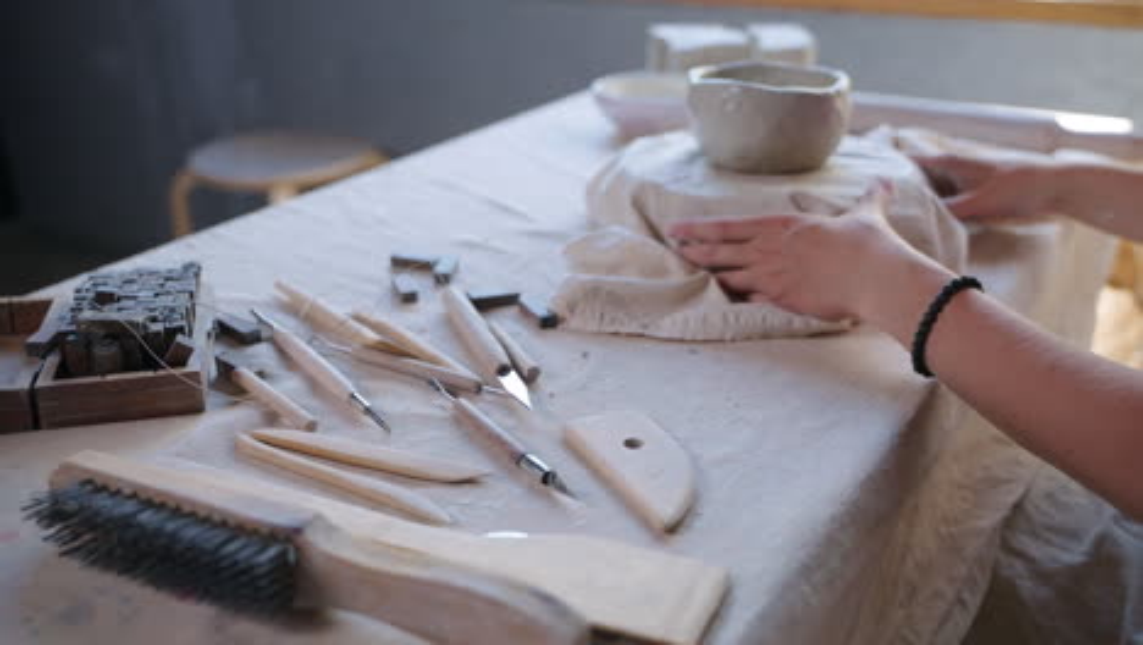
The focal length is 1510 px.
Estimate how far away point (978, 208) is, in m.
1.175
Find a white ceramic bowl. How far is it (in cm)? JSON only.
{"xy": [768, 116], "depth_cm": 104.7}
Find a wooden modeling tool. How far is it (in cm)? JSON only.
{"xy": [370, 455], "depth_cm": 82.2}
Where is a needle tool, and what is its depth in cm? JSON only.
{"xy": [321, 370], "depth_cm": 91.1}
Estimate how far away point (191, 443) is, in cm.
84.7
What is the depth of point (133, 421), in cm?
86.7
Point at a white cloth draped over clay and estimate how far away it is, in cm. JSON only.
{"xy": [694, 189], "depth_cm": 106.2}
